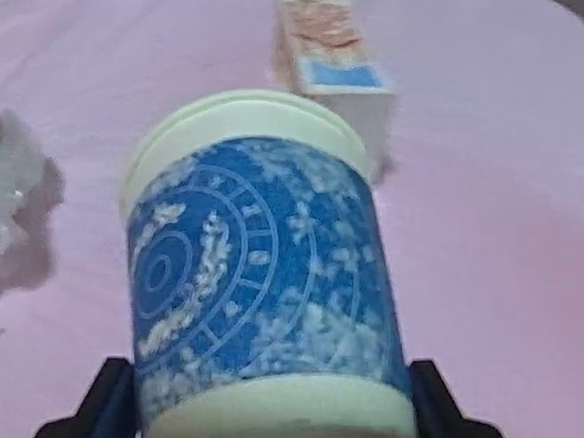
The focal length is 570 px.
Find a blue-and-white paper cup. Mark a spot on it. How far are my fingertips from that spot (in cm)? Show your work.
Where the fingertips would meet: at (263, 374), depth ≈ 13.1 cm
Blue-and-white paper cup: at (273, 383), depth ≈ 8.6 cm
Ahead = object depth − fingertip depth = 8.6 − 13.1 = -4.5 cm
Right of the fingertips ≈ 0.2 cm
Down from the fingertips ≈ -1.0 cm
Distance = √(ahead² + right² + down²) = √((-4.5)² + 0.2² + (-1.0)²) = 4.6 cm
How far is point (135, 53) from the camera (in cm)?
32.8
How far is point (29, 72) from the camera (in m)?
0.308
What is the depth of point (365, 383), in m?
0.090
